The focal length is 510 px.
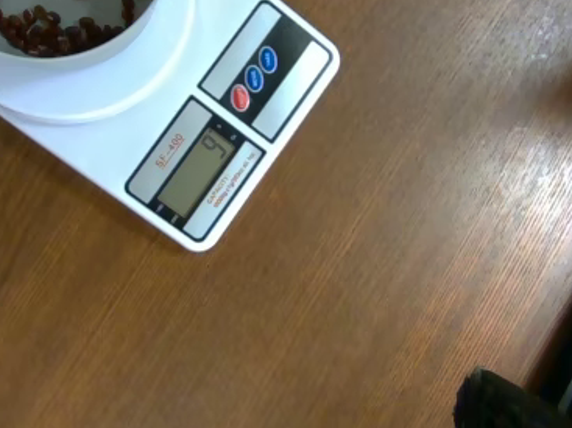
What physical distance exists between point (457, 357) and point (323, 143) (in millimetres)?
160

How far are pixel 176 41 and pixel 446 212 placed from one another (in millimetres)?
199

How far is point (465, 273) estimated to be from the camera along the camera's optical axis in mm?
338

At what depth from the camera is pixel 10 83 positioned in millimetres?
250

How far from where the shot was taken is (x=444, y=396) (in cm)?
33.1

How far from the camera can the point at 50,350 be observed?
11.36 inches

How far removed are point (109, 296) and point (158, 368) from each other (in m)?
0.052

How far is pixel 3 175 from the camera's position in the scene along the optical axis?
28.9 cm

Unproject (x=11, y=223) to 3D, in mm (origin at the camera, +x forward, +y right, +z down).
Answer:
(289, -166, 6)

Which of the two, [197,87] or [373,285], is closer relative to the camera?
[197,87]

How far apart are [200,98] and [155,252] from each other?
97mm

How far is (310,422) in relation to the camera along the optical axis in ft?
1.033

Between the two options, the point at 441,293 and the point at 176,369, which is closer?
the point at 176,369

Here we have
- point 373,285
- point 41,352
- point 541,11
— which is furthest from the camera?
point 541,11

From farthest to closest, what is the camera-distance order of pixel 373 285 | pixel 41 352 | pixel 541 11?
pixel 541 11
pixel 373 285
pixel 41 352

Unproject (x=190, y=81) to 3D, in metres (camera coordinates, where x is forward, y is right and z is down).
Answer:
(0.290, -0.056, -0.077)

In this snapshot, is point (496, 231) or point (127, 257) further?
point (496, 231)

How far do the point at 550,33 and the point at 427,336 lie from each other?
22.0 cm

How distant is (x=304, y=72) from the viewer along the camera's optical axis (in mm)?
309

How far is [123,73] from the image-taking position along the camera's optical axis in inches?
10.55

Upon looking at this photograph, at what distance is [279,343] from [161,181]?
123mm

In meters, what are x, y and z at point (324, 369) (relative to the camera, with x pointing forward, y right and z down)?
(0.318, 0.023, 0.097)

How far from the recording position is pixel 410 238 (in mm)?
333
